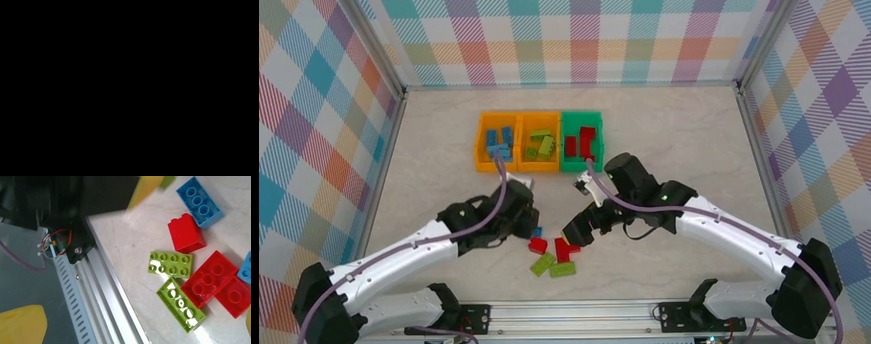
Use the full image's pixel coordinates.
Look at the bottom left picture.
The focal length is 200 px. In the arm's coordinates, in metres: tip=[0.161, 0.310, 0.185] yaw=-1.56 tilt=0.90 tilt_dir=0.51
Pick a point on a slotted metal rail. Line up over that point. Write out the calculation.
Slotted metal rail: pixel (114, 315)
Spot straight below the gripper: (219, 305)
Error right in the picture ≈ -0.167 m
Error up in the picture ≈ -0.016 m
Picture right, in the arm's axes = (cos(yaw), sin(yaw)) = (cos(-1.56), sin(-1.56)) = (0.011, -1.000)
Picture up, in the arm's axes = (-sin(yaw), cos(yaw)) = (1.000, 0.011)
Move = error right × picture right + error up × picture up = -0.167 × (0.011, -1.000) + (-0.016) × (1.000, 0.011) = (-0.018, 0.167) m
Goal = tip + move = (0.161, 0.310) + (-0.018, 0.167) = (0.143, 0.477) m
Distance to move = √((-0.018)² + 0.167²) = 0.168 m
Already lined up (within 0.02 m)? 0.168 ≥ 0.02, so no
